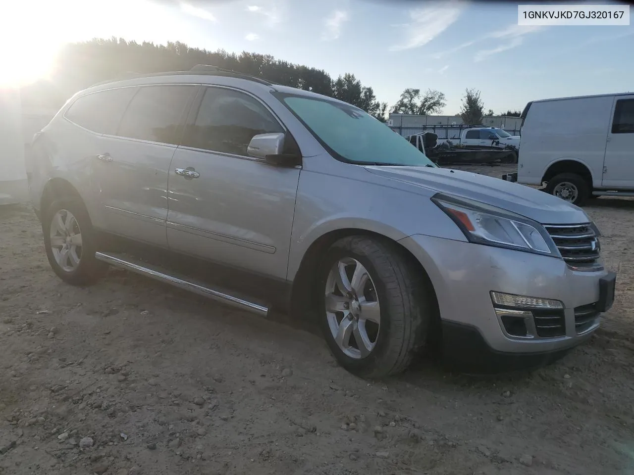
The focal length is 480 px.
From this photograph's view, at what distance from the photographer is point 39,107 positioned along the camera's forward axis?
11008mm

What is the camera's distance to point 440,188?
2.66 m

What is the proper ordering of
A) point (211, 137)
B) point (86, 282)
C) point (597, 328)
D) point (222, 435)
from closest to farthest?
point (222, 435) → point (597, 328) → point (211, 137) → point (86, 282)

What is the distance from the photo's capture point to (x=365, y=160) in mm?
3141

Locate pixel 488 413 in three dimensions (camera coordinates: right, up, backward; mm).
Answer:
(897, -926, -2512)

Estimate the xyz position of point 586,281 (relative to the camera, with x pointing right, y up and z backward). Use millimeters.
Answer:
(1424, -234, -2533)

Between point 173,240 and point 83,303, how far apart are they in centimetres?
111

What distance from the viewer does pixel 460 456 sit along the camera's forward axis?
7.05ft

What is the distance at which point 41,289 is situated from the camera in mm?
4324

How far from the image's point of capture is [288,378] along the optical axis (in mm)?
2838

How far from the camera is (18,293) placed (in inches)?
165

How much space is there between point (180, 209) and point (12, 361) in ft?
4.66

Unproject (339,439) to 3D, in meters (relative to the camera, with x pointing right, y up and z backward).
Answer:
(0.10, -0.96, -2.27)

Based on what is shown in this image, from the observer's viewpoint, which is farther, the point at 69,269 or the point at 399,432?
the point at 69,269

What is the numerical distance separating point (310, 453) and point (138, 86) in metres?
3.34

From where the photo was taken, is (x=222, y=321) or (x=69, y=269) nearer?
(x=222, y=321)

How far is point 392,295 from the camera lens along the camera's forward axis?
2.55 metres

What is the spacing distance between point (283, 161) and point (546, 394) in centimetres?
204

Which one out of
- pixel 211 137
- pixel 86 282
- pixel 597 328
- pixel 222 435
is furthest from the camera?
pixel 86 282

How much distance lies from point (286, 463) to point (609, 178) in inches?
373

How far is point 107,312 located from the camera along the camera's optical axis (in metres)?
3.80

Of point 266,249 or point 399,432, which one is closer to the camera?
point 399,432

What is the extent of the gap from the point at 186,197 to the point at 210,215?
0.90ft
